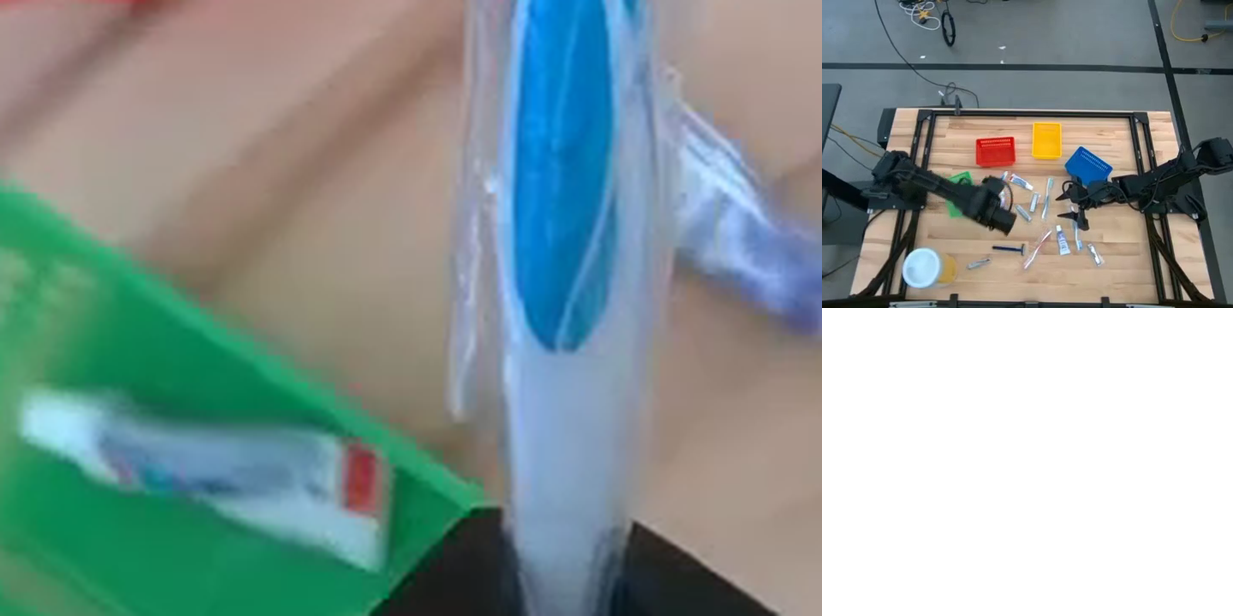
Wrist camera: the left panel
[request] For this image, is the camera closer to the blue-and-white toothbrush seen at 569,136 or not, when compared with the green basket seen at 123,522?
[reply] Yes.
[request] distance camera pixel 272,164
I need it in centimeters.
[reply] Pixel 272,164 sits about 30.1cm away.
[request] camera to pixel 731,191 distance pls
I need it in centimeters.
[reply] 24.6cm.
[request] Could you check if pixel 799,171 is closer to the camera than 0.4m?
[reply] Yes.
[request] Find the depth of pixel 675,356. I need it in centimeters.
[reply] Approximately 26.8cm.
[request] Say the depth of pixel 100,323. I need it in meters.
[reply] Around 0.305m.
